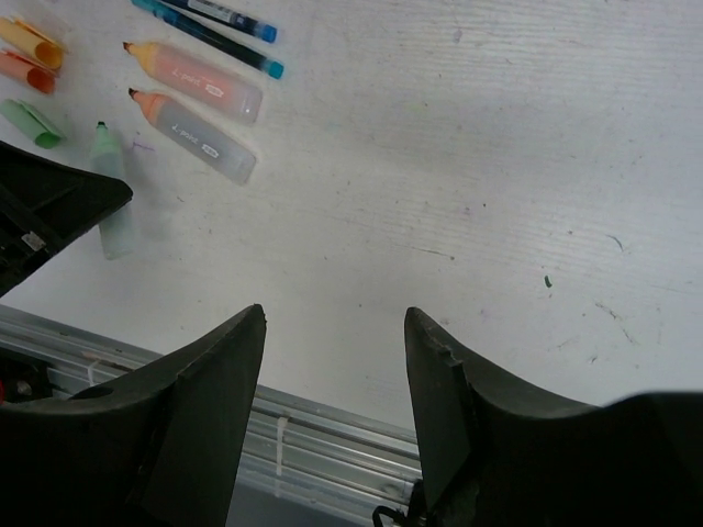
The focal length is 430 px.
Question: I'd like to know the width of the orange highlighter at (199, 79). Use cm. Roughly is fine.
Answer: Approx. 2 cm.

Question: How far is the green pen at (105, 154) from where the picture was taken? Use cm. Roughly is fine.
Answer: Approx. 32 cm.

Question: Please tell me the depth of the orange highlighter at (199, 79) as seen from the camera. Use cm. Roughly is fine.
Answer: Approx. 28 cm.

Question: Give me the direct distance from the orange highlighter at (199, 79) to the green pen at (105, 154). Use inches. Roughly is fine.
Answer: Approx. 4 in.

